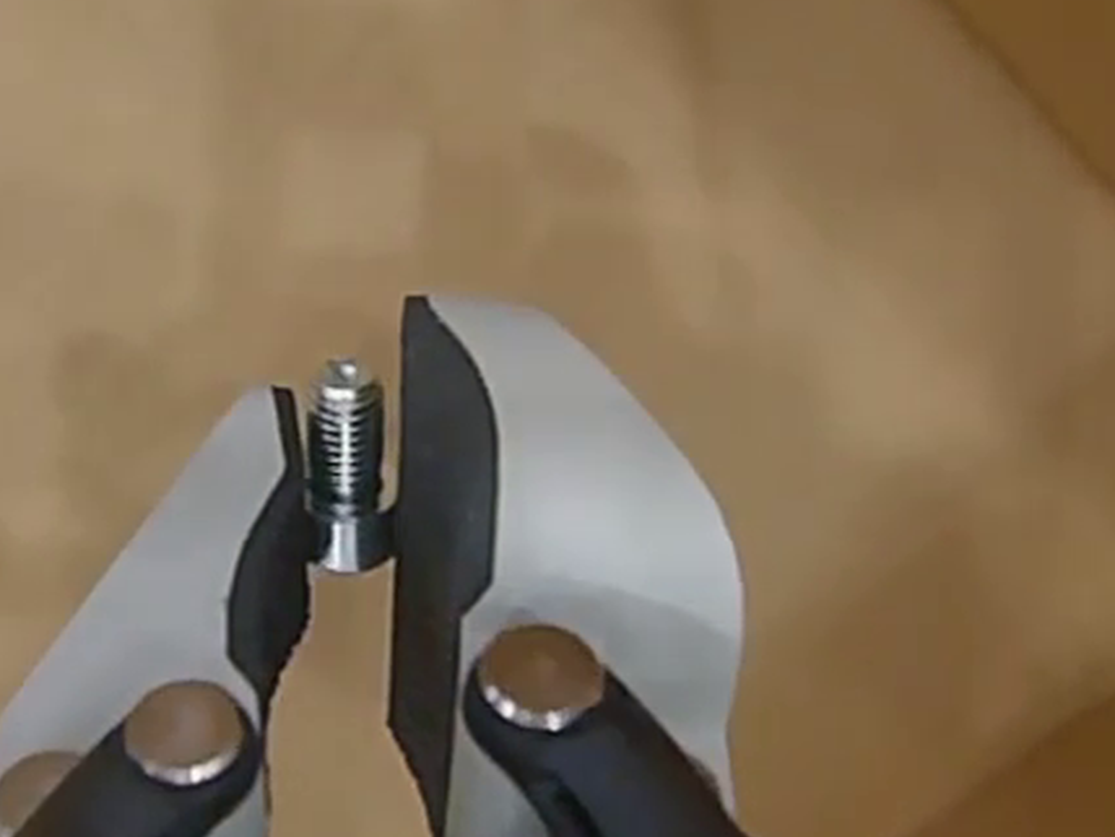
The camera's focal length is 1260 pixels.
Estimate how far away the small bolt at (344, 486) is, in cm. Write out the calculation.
Real span: about 2.0 cm
Edge pixels: (339, 359), (349, 575)
Apparent span = sqrt((349 - 339)^2 + (575 - 359)^2) = 216 px
Distance = focal length * real span / apparent span = 1260 * 2.0 / 216 = 11.7 cm
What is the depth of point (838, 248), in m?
0.139
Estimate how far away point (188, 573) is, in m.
0.098
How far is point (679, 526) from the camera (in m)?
0.096
